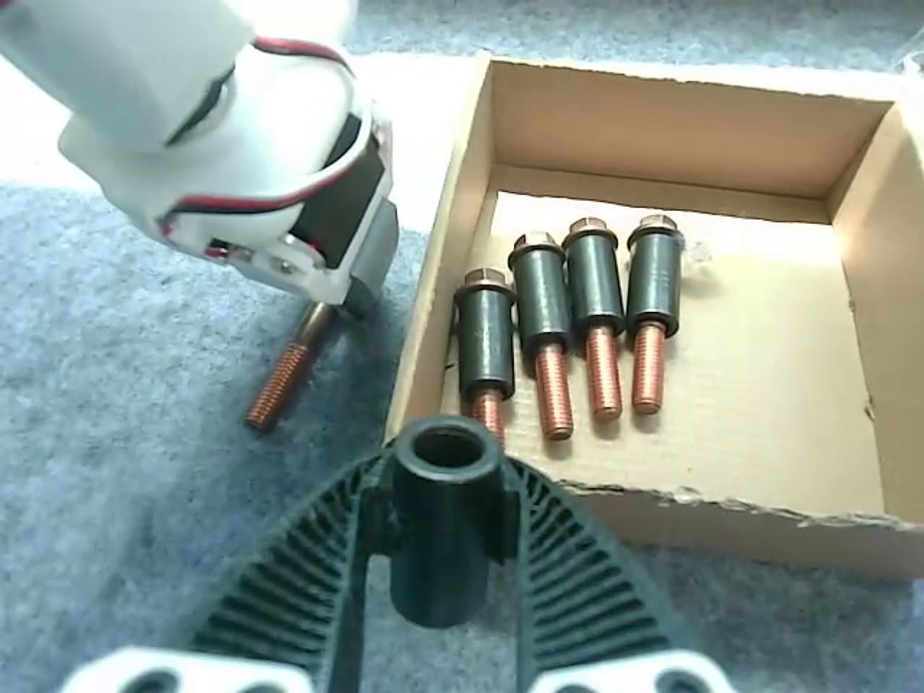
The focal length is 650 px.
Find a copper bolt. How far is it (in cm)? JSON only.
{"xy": [650, 338], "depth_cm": 21.4}
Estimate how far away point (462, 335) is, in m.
0.211
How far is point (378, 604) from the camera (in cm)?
18.1
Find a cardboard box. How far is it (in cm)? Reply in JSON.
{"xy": [781, 454], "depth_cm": 20.6}
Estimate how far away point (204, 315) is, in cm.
23.0
